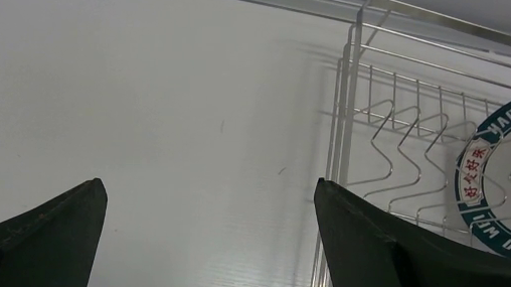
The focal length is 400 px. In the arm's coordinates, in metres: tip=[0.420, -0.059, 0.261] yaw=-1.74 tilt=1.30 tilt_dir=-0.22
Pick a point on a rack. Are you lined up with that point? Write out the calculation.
Rack: pixel (413, 95)
Spot straight below the gripper: (174, 268)
Error right in the image: about 0.289 m
Error up in the image: about 0.209 m
Image right, in the arm's axes = (cos(yaw), sin(yaw)) = (cos(-1.74), sin(-1.74)) = (-0.168, -0.986)
Image up, in the arm's axes = (-sin(yaw), cos(yaw)) = (0.986, -0.168)
Move = error right * image right + error up * image up = 0.289 * (-0.168, -0.986) + 0.209 * (0.986, -0.168) = (0.158, -0.320) m
Target = tip + move = (0.420, -0.059) + (0.158, -0.320) = (0.578, -0.379) m
Length of the move = sqrt(0.158^2 + (-0.320)^2) = 0.357 m
Lined up (within 0.02 m)? 0.357 >= 0.02, so no
